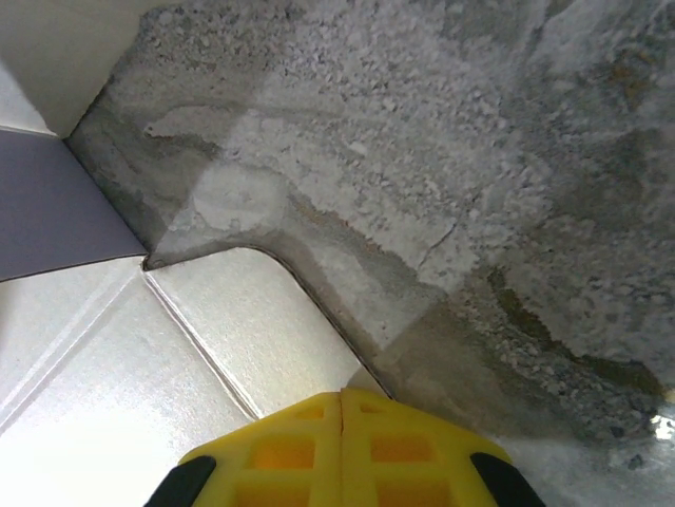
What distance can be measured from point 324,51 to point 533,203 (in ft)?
0.145

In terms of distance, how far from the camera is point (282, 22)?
0.241 ft

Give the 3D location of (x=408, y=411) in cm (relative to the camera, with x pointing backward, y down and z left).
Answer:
(-7.8, 3.0, -1.3)

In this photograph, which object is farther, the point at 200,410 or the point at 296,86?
the point at 200,410

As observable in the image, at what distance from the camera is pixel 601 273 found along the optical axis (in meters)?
0.066

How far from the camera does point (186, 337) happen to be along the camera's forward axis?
0.357ft

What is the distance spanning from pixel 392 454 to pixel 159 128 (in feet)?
0.272

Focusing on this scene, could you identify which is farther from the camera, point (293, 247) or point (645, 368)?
point (293, 247)

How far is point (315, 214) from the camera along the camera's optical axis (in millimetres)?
83

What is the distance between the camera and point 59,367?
0.140 m

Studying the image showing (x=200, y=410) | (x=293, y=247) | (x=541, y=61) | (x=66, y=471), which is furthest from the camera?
(x=66, y=471)

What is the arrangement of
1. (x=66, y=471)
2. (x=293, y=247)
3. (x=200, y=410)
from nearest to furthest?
(x=293, y=247)
(x=200, y=410)
(x=66, y=471)

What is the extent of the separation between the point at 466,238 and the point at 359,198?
0.069 ft

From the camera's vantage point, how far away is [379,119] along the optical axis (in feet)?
0.237

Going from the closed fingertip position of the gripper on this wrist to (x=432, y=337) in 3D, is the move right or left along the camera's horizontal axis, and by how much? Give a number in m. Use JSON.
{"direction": "right", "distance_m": 0.017}

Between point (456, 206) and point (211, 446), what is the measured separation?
5.8 centimetres

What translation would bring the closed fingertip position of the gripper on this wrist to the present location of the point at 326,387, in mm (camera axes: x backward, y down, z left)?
(-2, -5, 4)

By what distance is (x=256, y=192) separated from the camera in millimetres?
87

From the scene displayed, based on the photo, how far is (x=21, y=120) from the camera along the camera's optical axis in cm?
10.9

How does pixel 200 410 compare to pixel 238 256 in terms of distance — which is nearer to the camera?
pixel 238 256

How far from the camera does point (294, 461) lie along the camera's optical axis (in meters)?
0.073

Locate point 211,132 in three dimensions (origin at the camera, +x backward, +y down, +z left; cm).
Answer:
(-8.7, -2.6, 2.7)

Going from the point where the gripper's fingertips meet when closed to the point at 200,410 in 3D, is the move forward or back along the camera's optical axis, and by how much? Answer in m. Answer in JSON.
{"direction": "forward", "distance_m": 0.023}

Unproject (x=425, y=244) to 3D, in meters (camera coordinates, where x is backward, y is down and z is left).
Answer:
(-0.076, -0.002, -0.016)

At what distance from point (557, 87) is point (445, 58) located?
17mm

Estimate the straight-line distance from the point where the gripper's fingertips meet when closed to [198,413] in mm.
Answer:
49

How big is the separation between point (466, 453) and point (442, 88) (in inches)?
2.28
